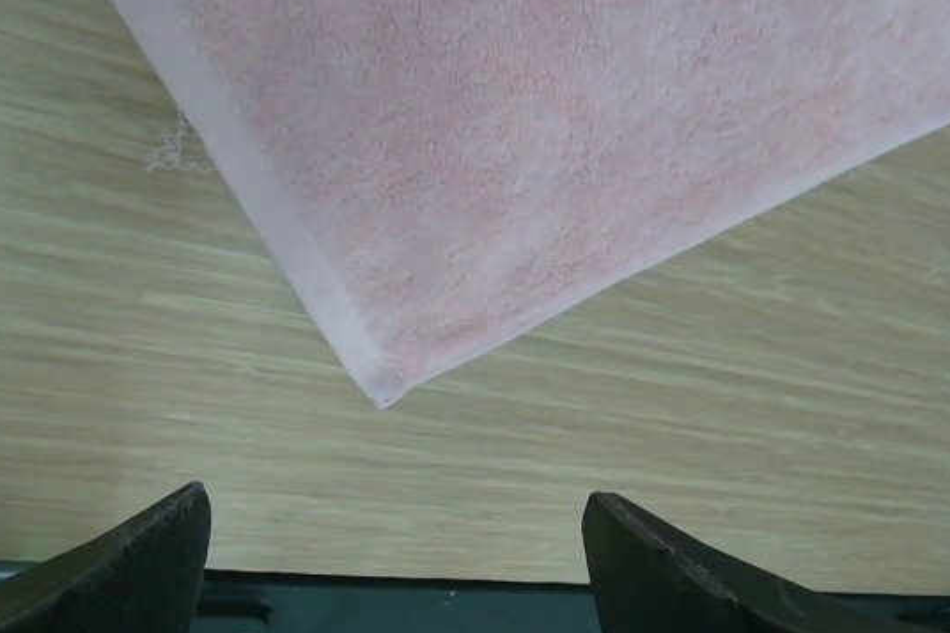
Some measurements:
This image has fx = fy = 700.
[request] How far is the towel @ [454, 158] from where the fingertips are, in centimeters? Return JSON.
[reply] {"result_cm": 11.9}
